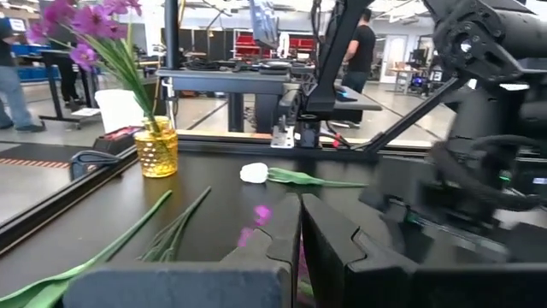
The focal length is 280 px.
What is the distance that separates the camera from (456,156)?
0.771 ft

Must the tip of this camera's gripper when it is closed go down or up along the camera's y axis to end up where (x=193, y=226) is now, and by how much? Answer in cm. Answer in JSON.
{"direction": "down", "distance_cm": 7.2}

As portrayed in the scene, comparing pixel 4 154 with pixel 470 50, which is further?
pixel 4 154

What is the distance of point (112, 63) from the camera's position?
0.407 metres

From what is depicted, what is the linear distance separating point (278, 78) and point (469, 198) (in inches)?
30.62

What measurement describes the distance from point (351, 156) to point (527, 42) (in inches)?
15.74

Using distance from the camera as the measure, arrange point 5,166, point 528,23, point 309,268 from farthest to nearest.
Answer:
1. point 5,166
2. point 528,23
3. point 309,268

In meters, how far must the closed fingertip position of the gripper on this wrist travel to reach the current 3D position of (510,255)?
0.165

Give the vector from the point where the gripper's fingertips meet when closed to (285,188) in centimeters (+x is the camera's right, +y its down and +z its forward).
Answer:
(0.7, 3.5, 36.4)

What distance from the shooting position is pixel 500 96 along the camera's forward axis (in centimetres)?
23.3

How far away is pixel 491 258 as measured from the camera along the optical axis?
0.627 feet

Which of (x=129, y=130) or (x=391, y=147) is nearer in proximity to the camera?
(x=391, y=147)

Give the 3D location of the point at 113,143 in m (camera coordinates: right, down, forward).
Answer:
(-1.223, -0.100, 2.065)

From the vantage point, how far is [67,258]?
0.972ft

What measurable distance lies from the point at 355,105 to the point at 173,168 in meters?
0.672

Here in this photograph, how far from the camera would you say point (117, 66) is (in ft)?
1.336

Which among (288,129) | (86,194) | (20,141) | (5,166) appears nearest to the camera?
(86,194)

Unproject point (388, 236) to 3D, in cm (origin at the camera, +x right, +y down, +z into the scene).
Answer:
(14.6, 10.4, 35.9)

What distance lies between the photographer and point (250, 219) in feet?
1.257

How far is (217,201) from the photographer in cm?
42.5

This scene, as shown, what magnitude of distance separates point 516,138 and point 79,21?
484 millimetres

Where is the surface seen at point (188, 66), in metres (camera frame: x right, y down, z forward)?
(-0.323, -0.333, 1.017)

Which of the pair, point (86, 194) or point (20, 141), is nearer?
point (86, 194)

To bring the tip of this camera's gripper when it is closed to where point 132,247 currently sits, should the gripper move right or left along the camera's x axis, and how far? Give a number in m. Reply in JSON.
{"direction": "left", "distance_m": 0.176}

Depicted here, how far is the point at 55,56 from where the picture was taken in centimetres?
333.3

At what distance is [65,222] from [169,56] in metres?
0.747

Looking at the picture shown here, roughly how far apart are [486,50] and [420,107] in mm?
376
